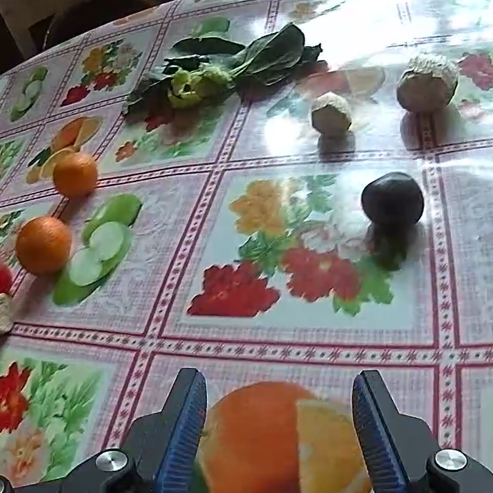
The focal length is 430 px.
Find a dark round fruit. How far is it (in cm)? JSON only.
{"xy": [391, 200], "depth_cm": 17.6}
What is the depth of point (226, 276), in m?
0.196
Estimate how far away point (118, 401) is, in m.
0.166
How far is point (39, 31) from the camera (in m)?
1.491
